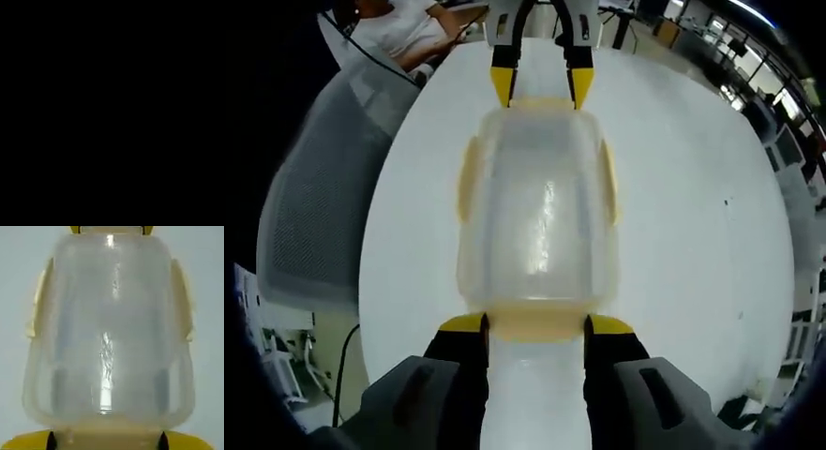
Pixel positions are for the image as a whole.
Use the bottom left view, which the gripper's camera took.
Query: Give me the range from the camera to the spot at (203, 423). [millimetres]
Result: 187 mm
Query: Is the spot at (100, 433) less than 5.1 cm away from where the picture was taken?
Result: no
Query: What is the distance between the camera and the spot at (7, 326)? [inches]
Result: 9.4 in
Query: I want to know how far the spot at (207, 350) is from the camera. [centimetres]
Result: 22.3 cm
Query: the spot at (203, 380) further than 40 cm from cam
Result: no
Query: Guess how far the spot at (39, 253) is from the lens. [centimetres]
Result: 29.8 cm
